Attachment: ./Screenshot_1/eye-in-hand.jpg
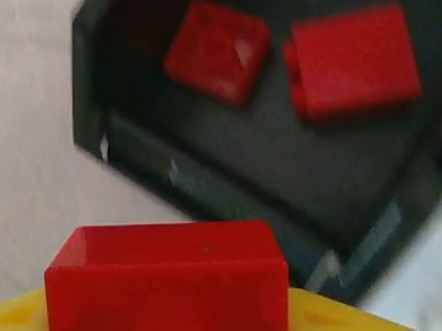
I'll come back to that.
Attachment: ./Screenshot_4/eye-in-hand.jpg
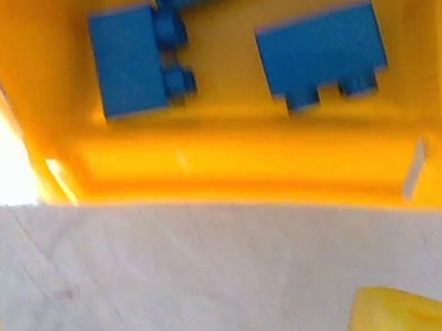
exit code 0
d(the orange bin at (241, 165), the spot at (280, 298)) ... 64 millimeters.
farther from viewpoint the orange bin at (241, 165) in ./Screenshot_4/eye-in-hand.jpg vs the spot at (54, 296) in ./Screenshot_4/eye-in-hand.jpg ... The spot at (54, 296) in ./Screenshot_4/eye-in-hand.jpg.
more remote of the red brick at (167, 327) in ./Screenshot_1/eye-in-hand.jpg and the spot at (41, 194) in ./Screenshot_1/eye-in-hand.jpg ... The spot at (41, 194) in ./Screenshot_1/eye-in-hand.jpg.
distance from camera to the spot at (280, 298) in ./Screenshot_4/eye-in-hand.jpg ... 194 millimeters.
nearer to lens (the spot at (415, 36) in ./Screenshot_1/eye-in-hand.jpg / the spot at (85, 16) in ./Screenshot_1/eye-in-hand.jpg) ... The spot at (85, 16) in ./Screenshot_1/eye-in-hand.jpg.
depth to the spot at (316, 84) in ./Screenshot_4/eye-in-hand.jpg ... 151 millimeters.
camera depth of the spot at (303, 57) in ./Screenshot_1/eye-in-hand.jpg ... 202 millimeters.
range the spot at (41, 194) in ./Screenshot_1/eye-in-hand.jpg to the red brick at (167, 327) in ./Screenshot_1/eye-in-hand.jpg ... 196 millimeters.
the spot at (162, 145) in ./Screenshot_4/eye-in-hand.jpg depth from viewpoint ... 147 millimeters.
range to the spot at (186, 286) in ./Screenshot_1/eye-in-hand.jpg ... 72 millimeters.
